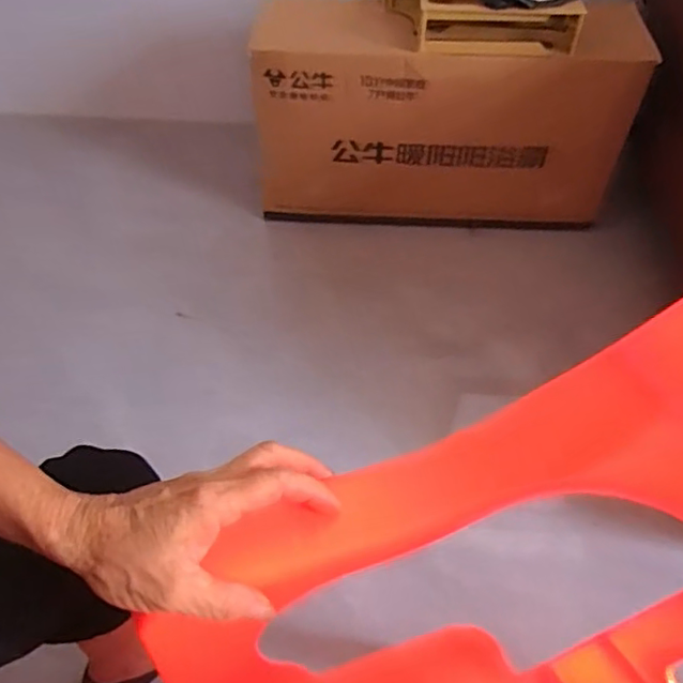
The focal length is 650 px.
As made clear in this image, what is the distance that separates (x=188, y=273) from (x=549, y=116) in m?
0.676

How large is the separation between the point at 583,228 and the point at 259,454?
1.073 m

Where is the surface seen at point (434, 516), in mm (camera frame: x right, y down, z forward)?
(56, 105, 391)

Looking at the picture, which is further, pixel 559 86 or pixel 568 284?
pixel 568 284

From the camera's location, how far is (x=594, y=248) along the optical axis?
47.81 inches

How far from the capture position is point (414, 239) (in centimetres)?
124.6

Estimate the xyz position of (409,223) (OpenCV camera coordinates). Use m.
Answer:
(0.131, -0.229, 1.247)

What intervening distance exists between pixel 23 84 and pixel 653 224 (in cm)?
146.6

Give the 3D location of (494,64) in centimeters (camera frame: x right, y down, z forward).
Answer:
(24.0, -43.6, 101.8)

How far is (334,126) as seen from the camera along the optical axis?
1.099 metres

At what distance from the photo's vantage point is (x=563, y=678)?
0.476m

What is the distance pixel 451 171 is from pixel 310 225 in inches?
11.28

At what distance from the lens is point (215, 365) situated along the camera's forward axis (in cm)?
108.6

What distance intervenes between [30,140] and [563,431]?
4.707ft

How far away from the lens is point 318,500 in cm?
36.9

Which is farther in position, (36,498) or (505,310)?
(505,310)

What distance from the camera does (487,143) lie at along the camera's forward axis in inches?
43.84

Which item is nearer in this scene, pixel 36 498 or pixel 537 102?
pixel 36 498

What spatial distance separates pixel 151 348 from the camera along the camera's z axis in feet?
3.577

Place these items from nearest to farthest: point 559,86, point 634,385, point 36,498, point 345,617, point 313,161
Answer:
point 36,498 → point 634,385 → point 345,617 → point 559,86 → point 313,161

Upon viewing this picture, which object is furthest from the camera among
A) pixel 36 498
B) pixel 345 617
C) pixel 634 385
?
pixel 345 617

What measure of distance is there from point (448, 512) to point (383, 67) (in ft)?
2.679

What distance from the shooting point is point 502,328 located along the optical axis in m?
1.146
